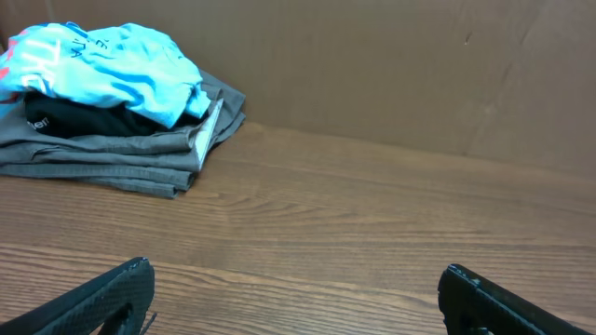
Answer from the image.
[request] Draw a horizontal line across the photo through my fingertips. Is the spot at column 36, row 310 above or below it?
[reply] The spot at column 36, row 310 appears below the fingertips in the photo.
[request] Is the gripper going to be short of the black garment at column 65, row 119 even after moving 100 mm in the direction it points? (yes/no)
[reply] Yes
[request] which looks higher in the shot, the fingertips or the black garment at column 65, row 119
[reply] In the shot, the black garment at column 65, row 119 appears higher than the fingertips.
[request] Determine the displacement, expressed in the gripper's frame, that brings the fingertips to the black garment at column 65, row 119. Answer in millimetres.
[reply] It's 270 mm to the left, 29 mm down and 265 mm forward in the gripper's frame.
